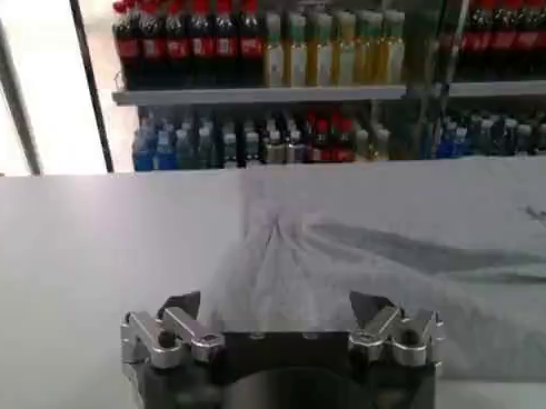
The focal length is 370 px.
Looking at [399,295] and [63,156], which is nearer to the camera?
[399,295]

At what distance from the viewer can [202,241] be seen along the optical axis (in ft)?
0.975

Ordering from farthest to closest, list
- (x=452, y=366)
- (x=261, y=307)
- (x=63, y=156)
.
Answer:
(x=63, y=156) → (x=261, y=307) → (x=452, y=366)

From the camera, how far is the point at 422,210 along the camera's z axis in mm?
346

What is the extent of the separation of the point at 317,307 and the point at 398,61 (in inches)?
42.61

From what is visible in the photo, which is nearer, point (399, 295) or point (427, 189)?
point (399, 295)

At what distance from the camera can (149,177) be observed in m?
0.401

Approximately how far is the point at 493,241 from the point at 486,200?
0.074 m

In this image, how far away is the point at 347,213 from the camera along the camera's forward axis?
13.36 inches

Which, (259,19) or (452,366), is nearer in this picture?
(452,366)

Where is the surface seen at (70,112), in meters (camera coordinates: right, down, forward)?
(-0.971, -0.440, 1.707)

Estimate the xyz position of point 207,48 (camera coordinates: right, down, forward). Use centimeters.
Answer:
(-19.2, -45.2, 105.8)

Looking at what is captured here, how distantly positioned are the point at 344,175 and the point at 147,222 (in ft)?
0.707

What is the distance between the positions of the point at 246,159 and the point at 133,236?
0.943m

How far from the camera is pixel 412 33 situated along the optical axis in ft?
3.611

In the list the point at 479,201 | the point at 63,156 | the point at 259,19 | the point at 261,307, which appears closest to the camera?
the point at 261,307

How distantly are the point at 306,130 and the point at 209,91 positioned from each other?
34.9 centimetres

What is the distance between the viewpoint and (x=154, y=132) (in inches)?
49.29

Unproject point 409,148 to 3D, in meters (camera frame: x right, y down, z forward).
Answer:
(0.433, -0.178, 1.191)

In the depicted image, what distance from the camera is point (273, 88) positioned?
110.7 centimetres

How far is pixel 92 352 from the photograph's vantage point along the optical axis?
0.657 ft

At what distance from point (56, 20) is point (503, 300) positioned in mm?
1879

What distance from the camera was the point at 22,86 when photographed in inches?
64.25
